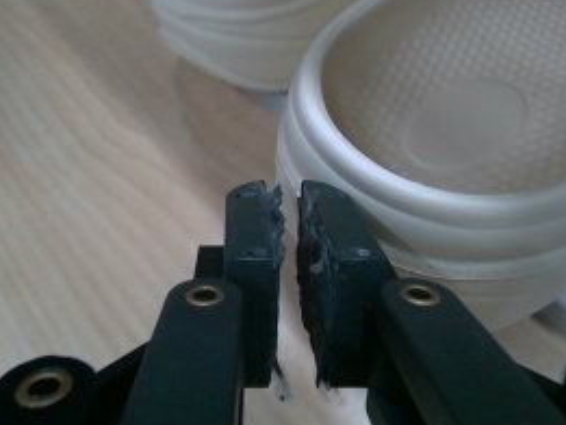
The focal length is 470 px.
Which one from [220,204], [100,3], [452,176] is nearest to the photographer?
[452,176]

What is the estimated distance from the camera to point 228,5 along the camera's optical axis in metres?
0.14

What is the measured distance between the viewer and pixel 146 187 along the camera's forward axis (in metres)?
0.18

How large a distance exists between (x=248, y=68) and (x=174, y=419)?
135mm

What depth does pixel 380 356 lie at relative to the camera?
75 mm

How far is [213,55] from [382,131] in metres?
0.08

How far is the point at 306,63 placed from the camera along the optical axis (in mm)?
95

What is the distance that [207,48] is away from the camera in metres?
0.16

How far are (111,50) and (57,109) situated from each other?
0.131 feet

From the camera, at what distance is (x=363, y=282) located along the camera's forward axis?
76 millimetres

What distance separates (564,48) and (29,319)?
18.1 cm

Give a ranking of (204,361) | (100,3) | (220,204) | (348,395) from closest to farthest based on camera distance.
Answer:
(204,361) < (348,395) < (220,204) < (100,3)

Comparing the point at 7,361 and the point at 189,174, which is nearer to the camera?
the point at 7,361

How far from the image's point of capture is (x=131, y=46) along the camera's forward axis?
21.7 cm

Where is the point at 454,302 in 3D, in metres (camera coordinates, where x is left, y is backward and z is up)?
(-0.025, -0.072, -0.013)

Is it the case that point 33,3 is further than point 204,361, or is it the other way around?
point 33,3

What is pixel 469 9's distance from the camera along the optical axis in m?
0.13

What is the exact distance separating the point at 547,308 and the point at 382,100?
0.258 feet

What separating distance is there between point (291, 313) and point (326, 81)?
74mm

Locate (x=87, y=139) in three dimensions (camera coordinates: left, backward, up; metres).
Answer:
(0.082, -0.191, 0.030)

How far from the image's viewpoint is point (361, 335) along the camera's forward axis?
3.11 inches

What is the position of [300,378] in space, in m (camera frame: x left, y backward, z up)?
(-0.005, -0.140, -0.048)

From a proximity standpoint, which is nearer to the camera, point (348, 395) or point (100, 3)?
point (348, 395)
